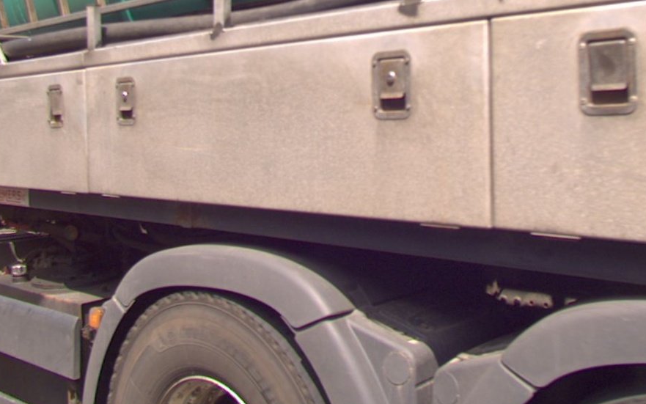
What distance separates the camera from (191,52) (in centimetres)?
191

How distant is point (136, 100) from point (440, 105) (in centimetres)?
99

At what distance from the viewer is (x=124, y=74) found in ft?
6.64

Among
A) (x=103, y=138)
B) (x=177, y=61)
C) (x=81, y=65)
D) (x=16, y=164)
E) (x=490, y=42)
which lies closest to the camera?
(x=490, y=42)

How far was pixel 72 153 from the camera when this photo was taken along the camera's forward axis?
2.48 metres

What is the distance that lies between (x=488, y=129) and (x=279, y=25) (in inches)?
24.3

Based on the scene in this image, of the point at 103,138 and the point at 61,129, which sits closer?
the point at 103,138

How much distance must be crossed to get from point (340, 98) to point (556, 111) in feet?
1.40

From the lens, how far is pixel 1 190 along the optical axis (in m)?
3.75

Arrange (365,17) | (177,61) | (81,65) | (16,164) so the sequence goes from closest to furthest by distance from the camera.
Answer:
(365,17)
(177,61)
(81,65)
(16,164)

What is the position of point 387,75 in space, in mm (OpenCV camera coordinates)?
(157, -299, 1741)

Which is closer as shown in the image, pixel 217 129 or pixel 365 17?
pixel 365 17

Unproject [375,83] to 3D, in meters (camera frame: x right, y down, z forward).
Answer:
(0.13, -0.28, 1.75)

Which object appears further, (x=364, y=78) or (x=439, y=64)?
(x=439, y=64)

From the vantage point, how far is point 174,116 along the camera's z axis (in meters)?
2.05

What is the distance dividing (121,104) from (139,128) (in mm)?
108

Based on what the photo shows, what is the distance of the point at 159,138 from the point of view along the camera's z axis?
218 centimetres

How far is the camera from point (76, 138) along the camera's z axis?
7.40 ft

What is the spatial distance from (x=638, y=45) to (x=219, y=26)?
0.97 m

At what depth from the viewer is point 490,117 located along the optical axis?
1.54m

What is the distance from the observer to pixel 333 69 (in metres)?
1.81

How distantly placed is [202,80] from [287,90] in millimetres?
348

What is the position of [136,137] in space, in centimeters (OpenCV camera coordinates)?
(-54, -19, 217)
